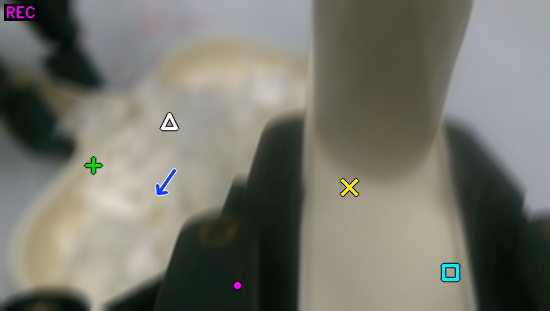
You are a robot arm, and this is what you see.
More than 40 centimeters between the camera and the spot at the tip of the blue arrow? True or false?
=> false
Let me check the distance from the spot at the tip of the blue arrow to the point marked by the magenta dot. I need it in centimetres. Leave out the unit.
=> 16.1
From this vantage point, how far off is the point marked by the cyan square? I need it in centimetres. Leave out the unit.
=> 7.4
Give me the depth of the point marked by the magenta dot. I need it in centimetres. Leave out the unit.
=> 6.2
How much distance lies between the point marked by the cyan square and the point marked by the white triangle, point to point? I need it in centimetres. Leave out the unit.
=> 18.8
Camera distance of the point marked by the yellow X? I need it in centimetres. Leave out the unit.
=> 8.8
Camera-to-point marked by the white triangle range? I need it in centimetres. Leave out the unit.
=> 24.1
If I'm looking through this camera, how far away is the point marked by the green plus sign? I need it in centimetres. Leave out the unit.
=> 22.0
